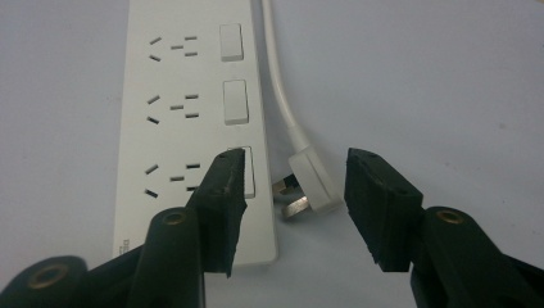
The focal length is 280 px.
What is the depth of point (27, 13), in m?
0.22
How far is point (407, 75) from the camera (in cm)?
20.1
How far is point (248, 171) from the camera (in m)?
0.15
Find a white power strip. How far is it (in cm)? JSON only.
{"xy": [193, 100], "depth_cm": 16.9}
